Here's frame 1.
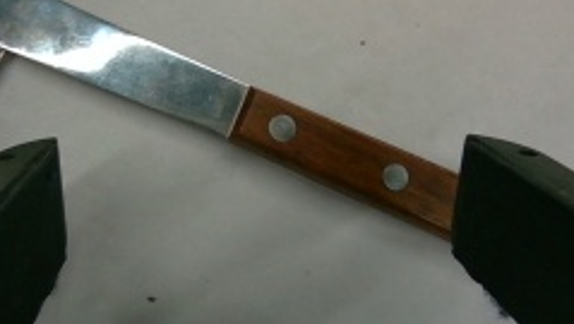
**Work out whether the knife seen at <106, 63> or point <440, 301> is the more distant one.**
Point <440, 301>.

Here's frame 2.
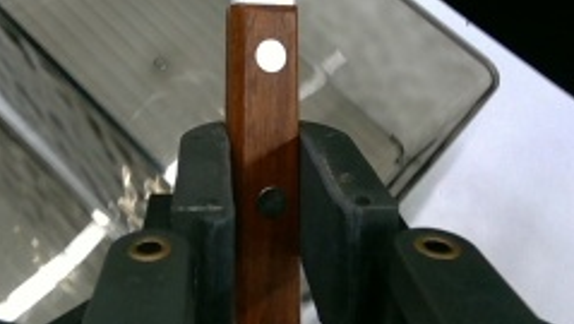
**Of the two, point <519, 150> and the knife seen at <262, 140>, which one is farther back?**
Point <519, 150>.

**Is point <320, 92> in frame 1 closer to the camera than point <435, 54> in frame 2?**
Yes.

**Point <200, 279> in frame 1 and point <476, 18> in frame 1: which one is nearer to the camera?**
Point <200, 279> in frame 1.

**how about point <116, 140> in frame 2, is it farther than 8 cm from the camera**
Yes.

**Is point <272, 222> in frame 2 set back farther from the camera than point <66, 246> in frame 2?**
No.

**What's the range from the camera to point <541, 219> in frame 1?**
8.0 cm.

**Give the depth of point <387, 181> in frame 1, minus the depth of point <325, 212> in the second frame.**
3.8 cm.

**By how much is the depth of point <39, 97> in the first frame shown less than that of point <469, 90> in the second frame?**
13.9 cm.

